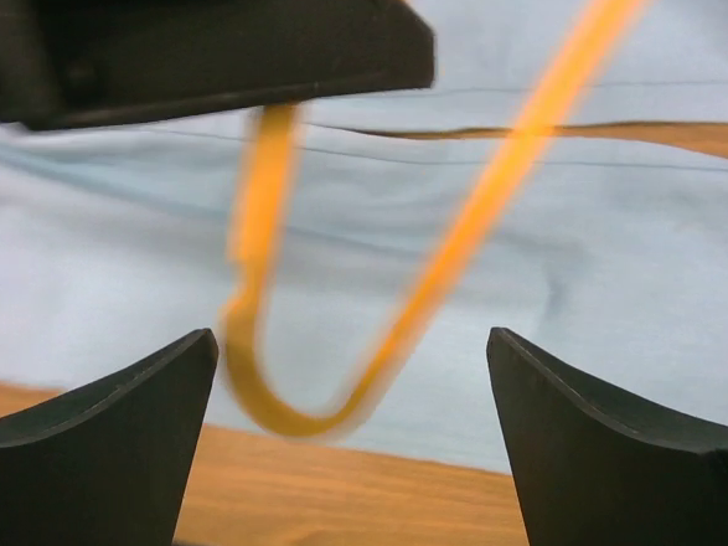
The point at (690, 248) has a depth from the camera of 12.0 inches.
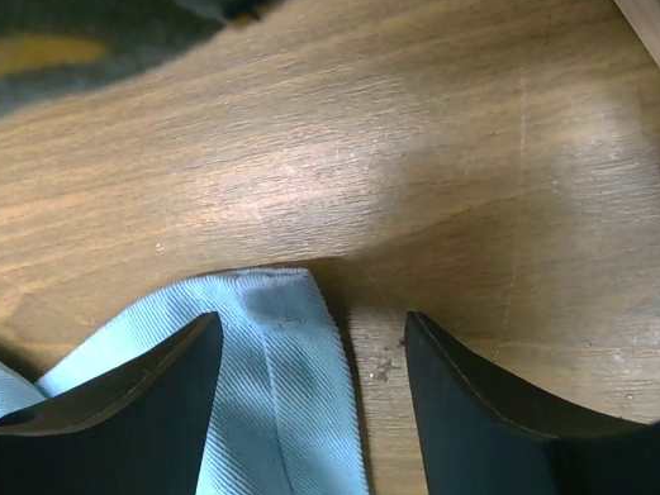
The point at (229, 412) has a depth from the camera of 6.6 inches.
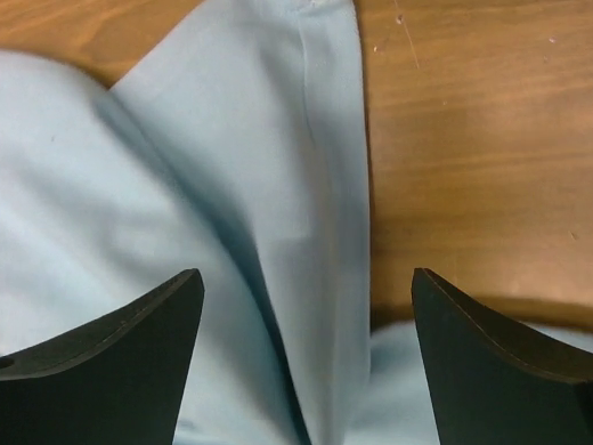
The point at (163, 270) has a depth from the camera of 8.6 inches.
